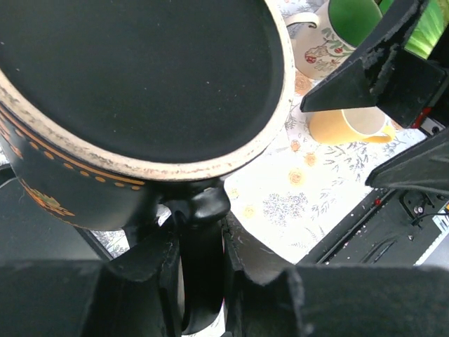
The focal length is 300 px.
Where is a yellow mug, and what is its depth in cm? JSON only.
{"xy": [346, 126], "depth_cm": 44.5}
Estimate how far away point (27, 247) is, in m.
0.397
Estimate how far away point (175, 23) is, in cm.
10.7
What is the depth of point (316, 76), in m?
0.537
